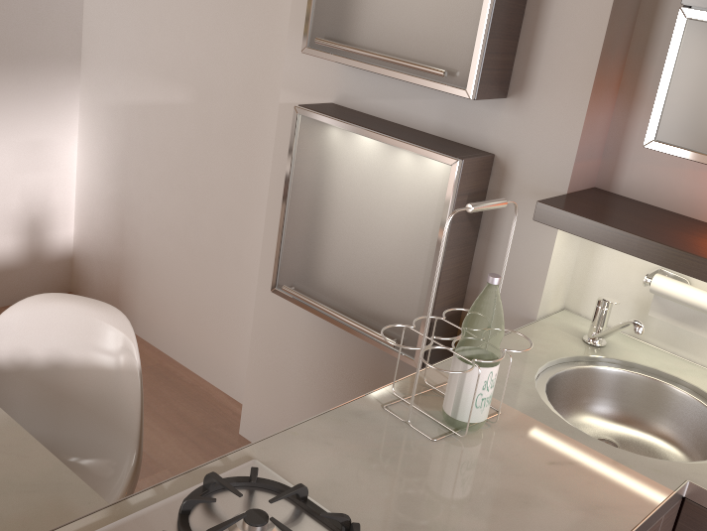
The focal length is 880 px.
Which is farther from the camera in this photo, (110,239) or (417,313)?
(110,239)

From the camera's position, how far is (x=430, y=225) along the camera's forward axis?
232cm

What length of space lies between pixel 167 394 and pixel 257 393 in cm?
49

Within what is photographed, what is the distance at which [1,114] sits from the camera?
11.9 feet

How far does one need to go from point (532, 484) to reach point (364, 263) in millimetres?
1016

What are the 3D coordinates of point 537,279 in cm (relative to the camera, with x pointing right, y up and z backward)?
(48, -4, -232)

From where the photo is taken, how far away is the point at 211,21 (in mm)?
3202

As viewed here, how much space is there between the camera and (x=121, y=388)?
84.1 inches

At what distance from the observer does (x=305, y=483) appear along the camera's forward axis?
4.95ft

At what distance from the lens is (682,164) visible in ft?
7.11

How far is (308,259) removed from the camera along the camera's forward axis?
104 inches

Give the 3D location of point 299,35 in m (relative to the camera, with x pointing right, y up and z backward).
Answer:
(-0.17, 0.72, -2.72)

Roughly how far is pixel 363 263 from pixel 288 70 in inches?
28.2

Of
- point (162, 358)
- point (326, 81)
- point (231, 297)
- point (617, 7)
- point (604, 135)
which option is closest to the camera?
point (617, 7)

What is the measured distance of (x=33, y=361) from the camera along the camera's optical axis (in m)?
2.18

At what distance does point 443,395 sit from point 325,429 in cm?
32

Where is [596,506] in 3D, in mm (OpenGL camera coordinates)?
(431, -427, -1577)

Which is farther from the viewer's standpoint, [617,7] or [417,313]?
[417,313]

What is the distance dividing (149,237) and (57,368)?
1.56m

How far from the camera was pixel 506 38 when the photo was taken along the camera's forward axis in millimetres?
2182

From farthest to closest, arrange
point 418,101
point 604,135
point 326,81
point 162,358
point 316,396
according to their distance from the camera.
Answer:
point 162,358 > point 316,396 > point 326,81 > point 418,101 > point 604,135

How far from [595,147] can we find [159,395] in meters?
1.99

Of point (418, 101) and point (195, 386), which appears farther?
point (195, 386)
